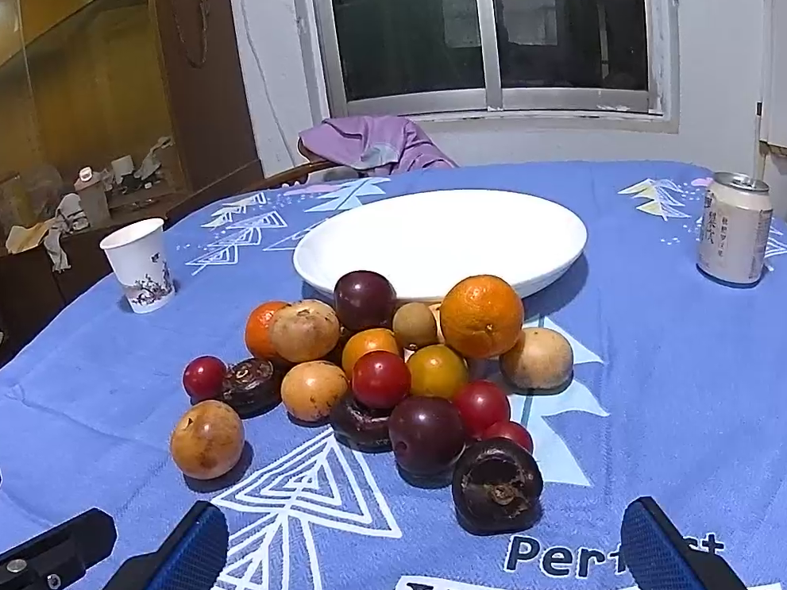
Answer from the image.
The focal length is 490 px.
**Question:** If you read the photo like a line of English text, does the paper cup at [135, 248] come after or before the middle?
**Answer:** Before.

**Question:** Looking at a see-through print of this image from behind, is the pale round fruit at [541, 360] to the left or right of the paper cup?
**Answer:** Left.

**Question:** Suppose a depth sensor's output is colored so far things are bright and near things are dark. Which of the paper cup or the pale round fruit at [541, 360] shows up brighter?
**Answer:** The paper cup.

